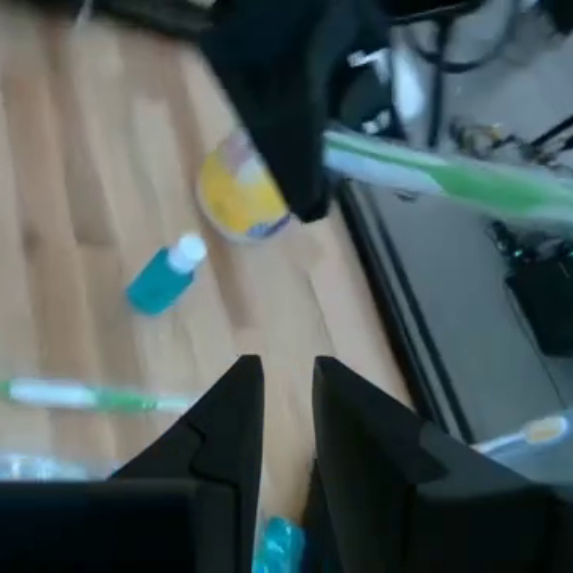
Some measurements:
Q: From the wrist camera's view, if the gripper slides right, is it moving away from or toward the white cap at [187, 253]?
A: away from
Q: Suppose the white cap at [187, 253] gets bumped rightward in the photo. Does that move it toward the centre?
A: yes
